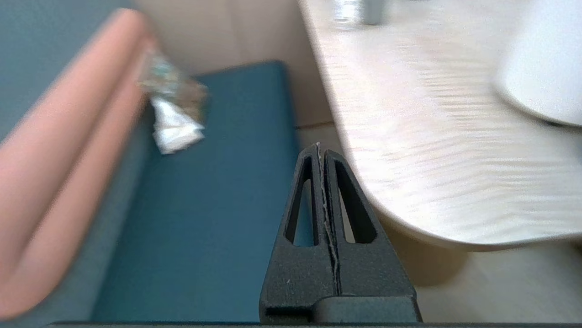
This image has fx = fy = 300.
Let me check the distance from the spot at 141,87 to the spot at 437,106. Answer in centimetres. Leave out the unit.
Answer: 86.6
the depth at the spot at 141,87, in centimetres? Leave out the unit.
Answer: 95.7
Compute the depth of the spot at 554,185 in camera coordinates. Answer in centimetres. Leave out the unit.
Answer: 39.0
